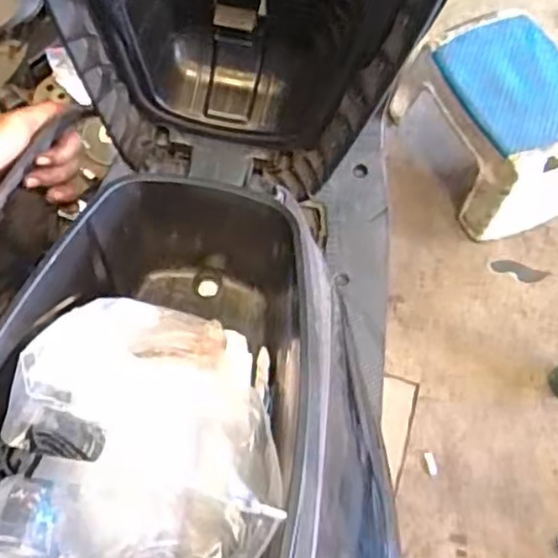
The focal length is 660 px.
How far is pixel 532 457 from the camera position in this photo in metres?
1.112

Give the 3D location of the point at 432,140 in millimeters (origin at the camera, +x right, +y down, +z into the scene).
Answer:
(300, -272, 1311)

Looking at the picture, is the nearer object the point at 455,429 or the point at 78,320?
the point at 78,320

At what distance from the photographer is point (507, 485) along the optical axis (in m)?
1.096

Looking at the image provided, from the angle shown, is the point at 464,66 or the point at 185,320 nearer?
the point at 185,320

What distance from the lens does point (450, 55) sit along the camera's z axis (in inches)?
44.41

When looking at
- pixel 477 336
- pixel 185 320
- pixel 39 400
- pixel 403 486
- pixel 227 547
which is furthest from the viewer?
pixel 477 336

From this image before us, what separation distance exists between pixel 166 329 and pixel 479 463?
0.767 metres

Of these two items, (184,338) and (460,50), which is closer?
(184,338)

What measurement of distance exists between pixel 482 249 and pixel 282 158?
0.778 m

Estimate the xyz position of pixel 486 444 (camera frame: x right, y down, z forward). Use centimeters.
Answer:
(34.2, 27.5, 111.7)

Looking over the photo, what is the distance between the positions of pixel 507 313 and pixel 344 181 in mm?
453

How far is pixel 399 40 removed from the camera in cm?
43.9

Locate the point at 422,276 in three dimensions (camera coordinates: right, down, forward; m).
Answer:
(0.262, -0.004, 1.225)

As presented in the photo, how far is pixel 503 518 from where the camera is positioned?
1080mm

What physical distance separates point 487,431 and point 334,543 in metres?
0.813

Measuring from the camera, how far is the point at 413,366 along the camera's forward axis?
3.810 ft

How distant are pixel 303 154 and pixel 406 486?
706 millimetres

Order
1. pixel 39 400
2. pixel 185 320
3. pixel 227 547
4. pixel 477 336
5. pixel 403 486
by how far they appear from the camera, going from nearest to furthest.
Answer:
pixel 227 547 → pixel 39 400 → pixel 185 320 → pixel 403 486 → pixel 477 336

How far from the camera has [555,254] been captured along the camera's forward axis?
1.252 metres

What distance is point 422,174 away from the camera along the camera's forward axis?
131.0 centimetres

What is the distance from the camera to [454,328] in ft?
3.896

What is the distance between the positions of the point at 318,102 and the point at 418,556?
0.796 meters
